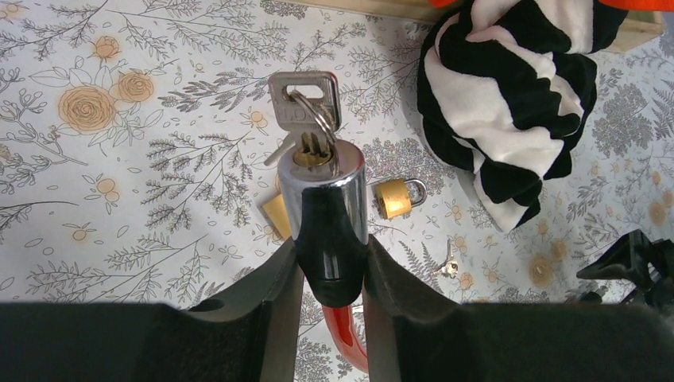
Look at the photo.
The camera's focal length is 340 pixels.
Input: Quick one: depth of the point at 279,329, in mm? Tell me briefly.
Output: Estimated at 75 millimetres.
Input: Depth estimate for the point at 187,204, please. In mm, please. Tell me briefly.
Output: Maybe 295 millimetres.
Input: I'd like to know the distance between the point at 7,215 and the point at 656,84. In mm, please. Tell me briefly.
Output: Approximately 853 millimetres.
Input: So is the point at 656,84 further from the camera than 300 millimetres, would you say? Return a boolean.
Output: true
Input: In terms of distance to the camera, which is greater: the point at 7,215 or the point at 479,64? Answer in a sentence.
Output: The point at 479,64 is the more distant one.
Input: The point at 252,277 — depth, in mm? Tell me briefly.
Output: Somewhere near 94 millimetres.
